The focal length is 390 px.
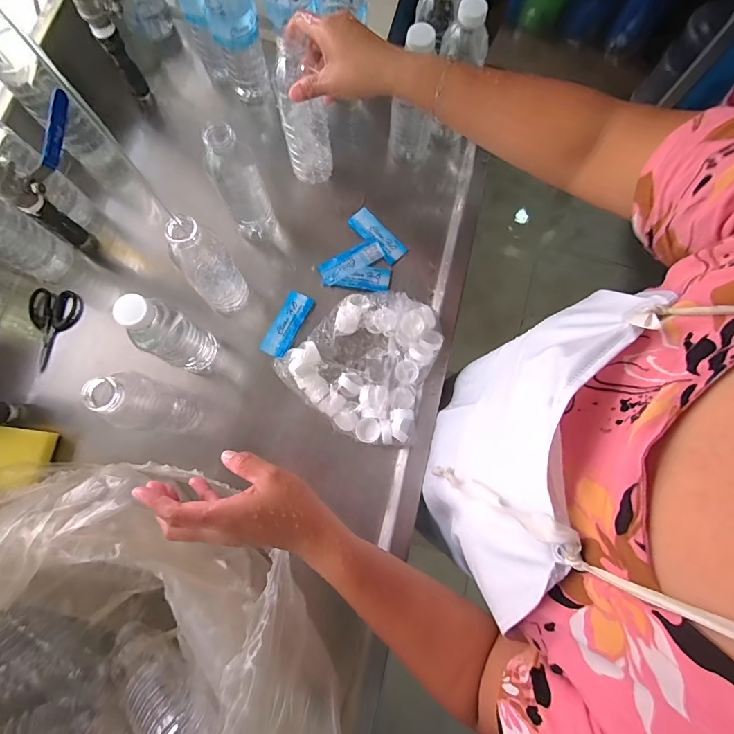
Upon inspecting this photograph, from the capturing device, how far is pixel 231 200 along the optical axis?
478mm

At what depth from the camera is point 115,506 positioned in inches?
14.60

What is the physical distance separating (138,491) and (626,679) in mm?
329

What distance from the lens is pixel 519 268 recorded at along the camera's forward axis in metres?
1.51

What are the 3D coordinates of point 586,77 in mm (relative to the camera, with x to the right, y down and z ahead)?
(907, -1195, 1611)

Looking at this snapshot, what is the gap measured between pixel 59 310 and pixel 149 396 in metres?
0.18

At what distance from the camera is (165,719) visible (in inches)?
13.61

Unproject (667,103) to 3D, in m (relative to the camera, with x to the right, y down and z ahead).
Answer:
(1.064, -0.932, 1.381)

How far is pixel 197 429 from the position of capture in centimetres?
50.9

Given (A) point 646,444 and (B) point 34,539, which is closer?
(A) point 646,444

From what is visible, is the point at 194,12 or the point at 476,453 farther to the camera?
the point at 194,12

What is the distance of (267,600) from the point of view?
39.2 centimetres

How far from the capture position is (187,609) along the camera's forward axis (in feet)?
1.23

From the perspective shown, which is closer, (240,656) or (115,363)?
(240,656)

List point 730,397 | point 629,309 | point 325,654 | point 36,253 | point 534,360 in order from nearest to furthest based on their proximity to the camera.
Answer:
point 730,397 → point 629,309 → point 534,360 → point 325,654 → point 36,253

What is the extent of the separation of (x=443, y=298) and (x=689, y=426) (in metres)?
0.38

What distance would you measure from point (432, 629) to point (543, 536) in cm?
17.6

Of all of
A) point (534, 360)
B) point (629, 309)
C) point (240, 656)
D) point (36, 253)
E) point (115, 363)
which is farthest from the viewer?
point (115, 363)

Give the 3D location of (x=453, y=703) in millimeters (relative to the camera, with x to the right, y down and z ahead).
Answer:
(72, 280, 325)

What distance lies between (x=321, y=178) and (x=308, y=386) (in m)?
0.30

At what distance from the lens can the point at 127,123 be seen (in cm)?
68.0

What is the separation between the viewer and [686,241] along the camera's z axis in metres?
0.28

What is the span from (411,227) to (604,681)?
22.47 inches
